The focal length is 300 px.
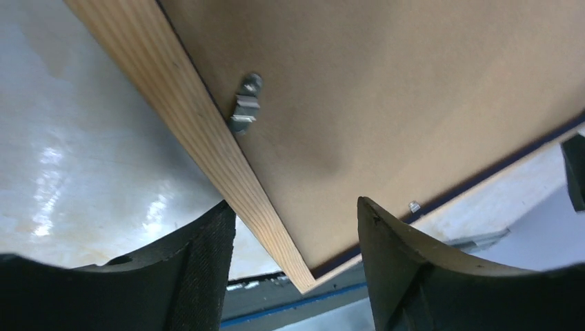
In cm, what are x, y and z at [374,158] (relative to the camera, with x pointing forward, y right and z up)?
(16.9, 4.4, 0.4)

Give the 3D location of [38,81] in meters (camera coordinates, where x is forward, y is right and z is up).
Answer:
(0.078, -0.068, 0.022)

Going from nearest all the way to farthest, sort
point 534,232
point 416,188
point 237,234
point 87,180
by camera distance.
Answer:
point 87,180, point 237,234, point 416,188, point 534,232

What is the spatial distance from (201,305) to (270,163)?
0.063m

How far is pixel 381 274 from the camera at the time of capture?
0.105 metres

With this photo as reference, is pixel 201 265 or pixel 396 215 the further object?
pixel 396 215

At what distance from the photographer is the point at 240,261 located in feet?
0.655

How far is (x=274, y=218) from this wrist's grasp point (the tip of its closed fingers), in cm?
1.5

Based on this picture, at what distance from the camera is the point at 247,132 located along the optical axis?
0.114 metres

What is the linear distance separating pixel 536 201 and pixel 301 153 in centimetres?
66.6

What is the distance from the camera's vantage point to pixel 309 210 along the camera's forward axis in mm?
175

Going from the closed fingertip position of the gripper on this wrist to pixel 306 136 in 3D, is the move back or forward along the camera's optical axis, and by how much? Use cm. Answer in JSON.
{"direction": "back", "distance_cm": 1.8}

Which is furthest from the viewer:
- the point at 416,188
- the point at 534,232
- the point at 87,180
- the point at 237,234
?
the point at 534,232

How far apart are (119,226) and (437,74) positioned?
161mm

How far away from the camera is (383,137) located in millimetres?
159

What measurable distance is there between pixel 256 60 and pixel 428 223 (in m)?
0.312

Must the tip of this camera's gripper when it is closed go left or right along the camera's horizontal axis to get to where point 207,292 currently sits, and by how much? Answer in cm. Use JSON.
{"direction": "left", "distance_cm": 3.0}

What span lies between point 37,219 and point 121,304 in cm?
8.2

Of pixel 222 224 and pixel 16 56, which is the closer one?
pixel 16 56

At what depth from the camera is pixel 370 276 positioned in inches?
4.77

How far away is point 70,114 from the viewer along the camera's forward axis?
8.7cm

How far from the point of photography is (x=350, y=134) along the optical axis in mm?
145

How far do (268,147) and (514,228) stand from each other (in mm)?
803

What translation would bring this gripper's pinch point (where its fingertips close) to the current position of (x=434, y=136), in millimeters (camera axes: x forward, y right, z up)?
(35, 85, 37)

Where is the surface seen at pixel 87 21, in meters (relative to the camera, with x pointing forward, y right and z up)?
(0.069, -0.049, 0.033)

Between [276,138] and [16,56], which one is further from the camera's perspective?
[276,138]

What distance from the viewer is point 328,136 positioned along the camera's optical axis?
0.453 ft
